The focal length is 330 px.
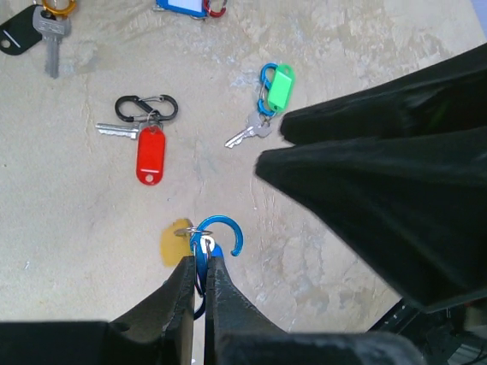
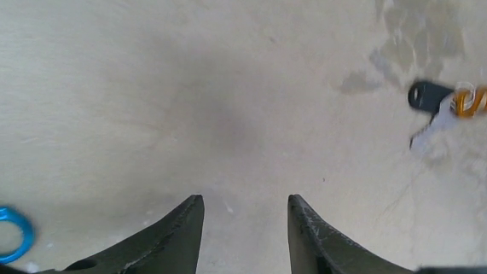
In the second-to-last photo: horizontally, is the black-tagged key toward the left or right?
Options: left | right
left
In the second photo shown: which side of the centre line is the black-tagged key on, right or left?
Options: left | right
right
